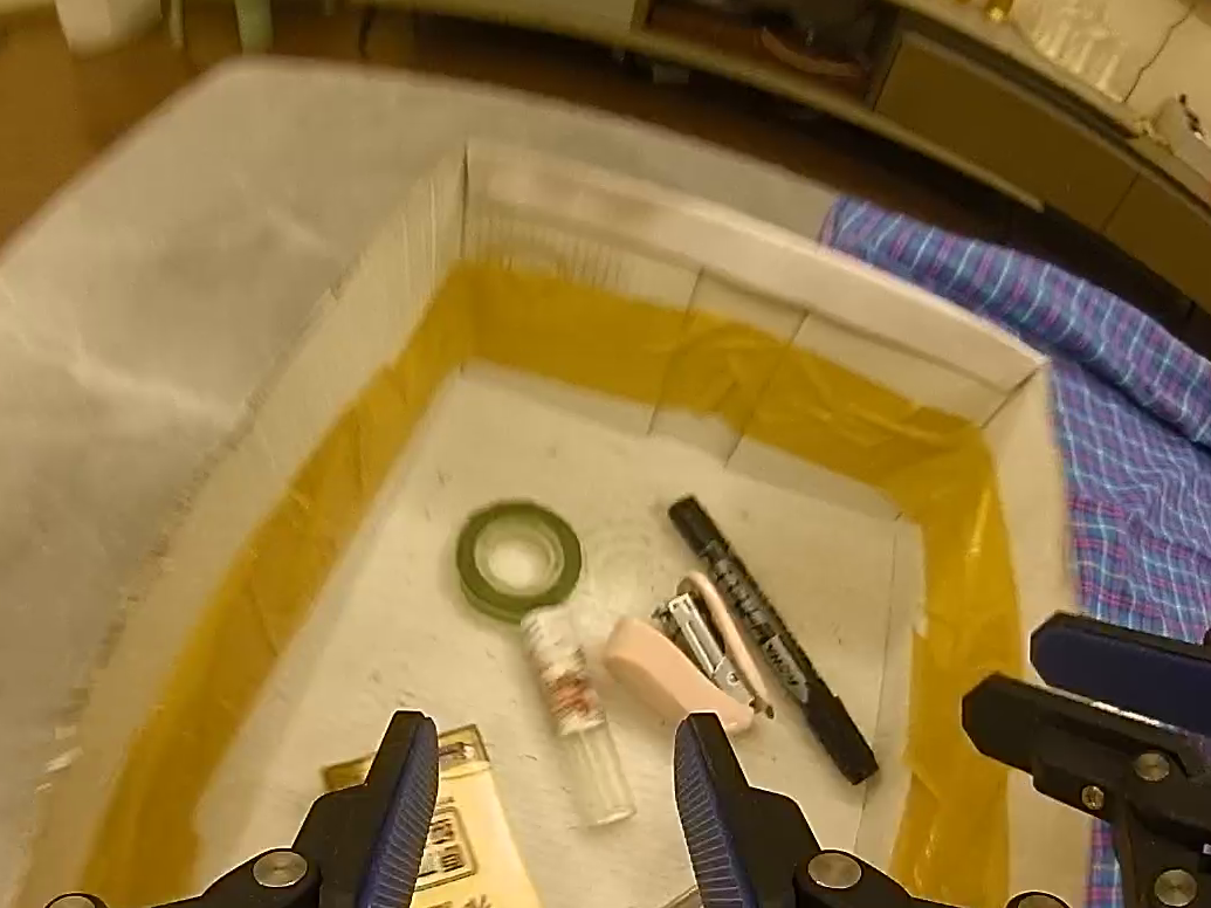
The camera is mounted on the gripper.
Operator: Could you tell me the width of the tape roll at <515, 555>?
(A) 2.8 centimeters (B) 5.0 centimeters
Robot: (B) 5.0 centimeters
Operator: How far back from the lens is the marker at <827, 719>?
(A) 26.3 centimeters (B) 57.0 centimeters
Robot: (A) 26.3 centimeters
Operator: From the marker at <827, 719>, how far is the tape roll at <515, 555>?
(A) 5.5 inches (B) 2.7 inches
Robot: (A) 5.5 inches
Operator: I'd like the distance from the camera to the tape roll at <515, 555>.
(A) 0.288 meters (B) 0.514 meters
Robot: (A) 0.288 meters
